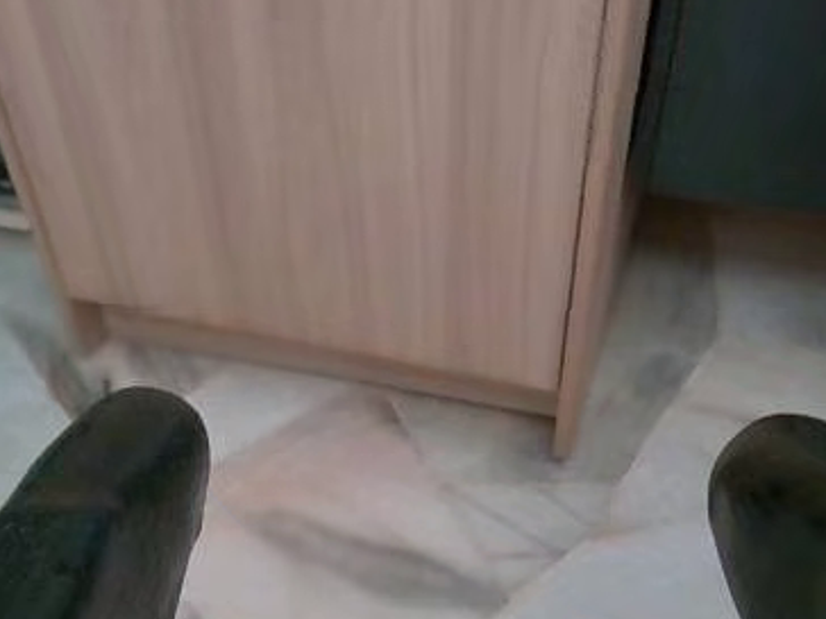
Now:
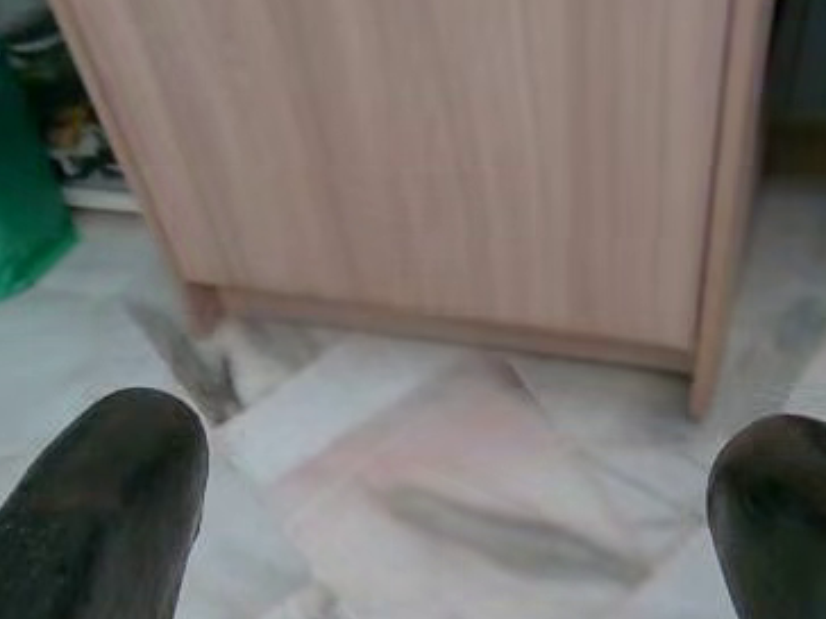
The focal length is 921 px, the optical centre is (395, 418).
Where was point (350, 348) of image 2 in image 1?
[231, 376]
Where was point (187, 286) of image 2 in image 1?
[71, 305]
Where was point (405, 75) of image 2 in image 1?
[300, 113]
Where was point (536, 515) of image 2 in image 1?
[402, 544]
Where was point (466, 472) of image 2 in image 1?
[337, 501]
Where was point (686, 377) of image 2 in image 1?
[550, 420]
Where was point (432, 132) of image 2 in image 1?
[323, 169]
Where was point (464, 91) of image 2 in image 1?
[355, 133]
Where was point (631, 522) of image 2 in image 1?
[492, 554]
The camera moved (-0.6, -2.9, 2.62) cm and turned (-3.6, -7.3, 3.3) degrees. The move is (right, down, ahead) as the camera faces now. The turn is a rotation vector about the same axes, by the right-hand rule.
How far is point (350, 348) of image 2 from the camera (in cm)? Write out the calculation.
Match in image 1: (231, 376)
Lens distortion: small
With the camera's turn undone = (231, 376) rotated by (3.6, 7.3, -3.3) degrees = (346, 325)
Shift in y = 325 - 348 = -23 px
Pixels from centre = 325 - 418 = -93 px
Depth = (focal length × move down - pixels from centre × move ahead) / shift = (921 × (-2.9) - (-93) × 2.62) / (-23) = (-2670.9 - (-243.66)) / (-23) = -2427.24 / (-23) = 105.5 cm
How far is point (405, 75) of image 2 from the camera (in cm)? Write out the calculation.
Match in image 1: (300, 113)
Lens distortion: small
With the camera's turn undone = (300, 113) rotated by (3.6, 7.3, -3.3) degrees = (397, 52)
Shift in y = 52 - 75 = -23 px
Pixels from centre = 52 - 418 = -366 px
Depth = (focal length × move down - pixels from centre × move ahead) / shift = (921 × (-2.9) - (-366) × 2.62) / (-23) = (-2670.9 - (-958.92)) / (-23) = -1711.98 / (-23) = 74.4 cm
